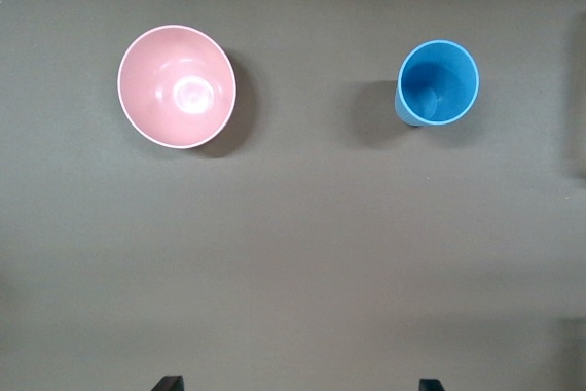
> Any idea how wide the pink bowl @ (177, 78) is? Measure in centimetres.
roughly 13.3 centimetres
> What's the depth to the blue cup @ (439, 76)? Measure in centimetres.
roughly 46.4 centimetres
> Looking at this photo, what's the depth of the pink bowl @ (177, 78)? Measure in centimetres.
roughly 48.8 centimetres
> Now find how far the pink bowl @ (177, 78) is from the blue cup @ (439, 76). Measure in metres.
roughly 0.318 metres
